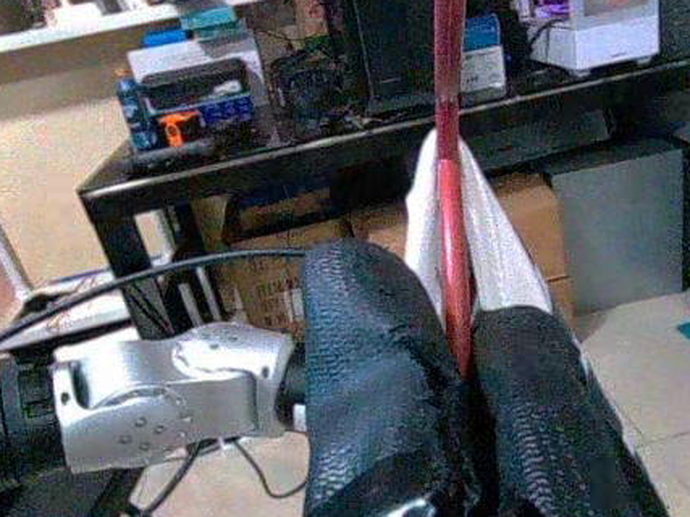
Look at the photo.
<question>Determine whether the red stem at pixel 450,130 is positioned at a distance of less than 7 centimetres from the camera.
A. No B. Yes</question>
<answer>A</answer>
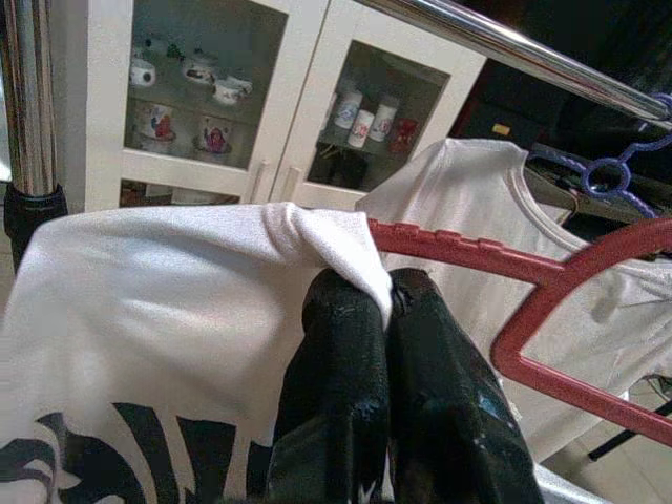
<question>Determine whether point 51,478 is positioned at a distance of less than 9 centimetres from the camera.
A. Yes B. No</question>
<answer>B</answer>
